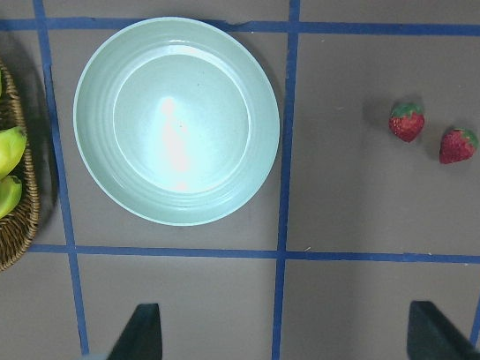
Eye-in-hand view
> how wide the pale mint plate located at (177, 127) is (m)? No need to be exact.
0.20 m
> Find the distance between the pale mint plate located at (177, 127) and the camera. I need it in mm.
The depth is 414 mm.
